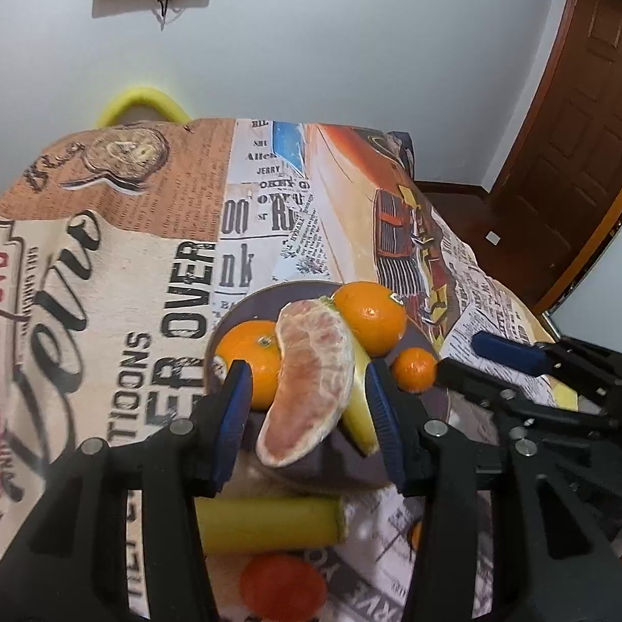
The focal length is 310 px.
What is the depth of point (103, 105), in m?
0.803
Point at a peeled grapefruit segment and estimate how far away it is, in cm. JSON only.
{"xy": [314, 386], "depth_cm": 17.5}
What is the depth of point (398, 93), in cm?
121.9
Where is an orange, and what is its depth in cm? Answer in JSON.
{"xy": [374, 312], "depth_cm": 23.4}
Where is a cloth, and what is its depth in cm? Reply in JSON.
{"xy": [76, 310], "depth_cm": 21.7}
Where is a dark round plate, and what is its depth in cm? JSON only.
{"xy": [334, 468], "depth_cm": 18.2}
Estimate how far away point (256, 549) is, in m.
0.128
